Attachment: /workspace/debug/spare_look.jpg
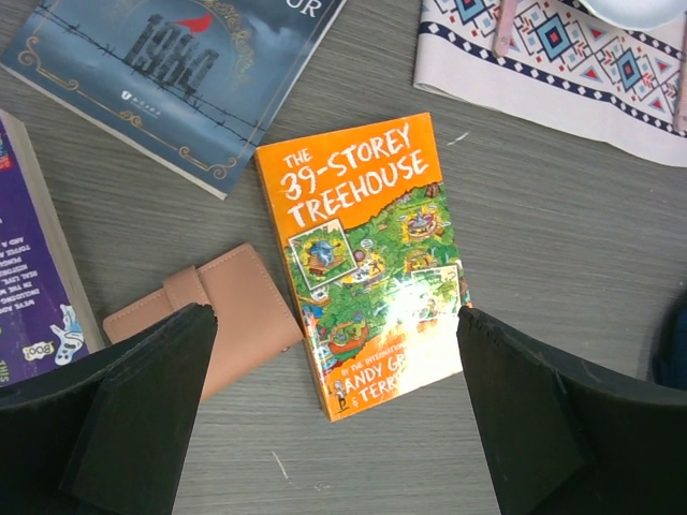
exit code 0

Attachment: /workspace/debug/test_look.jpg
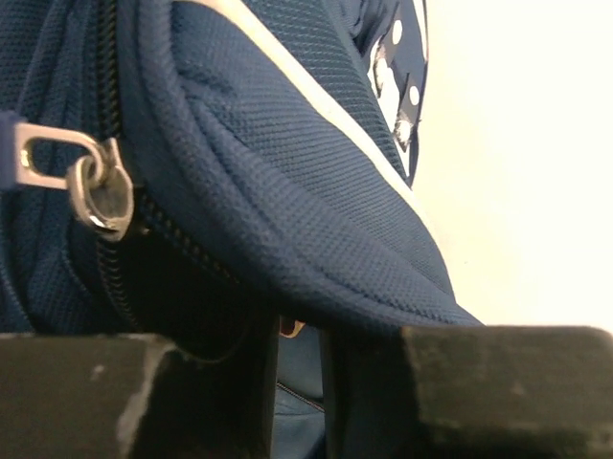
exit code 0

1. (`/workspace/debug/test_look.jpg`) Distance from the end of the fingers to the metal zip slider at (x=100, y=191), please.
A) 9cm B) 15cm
A) 9cm
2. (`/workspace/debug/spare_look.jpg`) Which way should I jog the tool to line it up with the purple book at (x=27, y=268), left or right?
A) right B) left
B) left
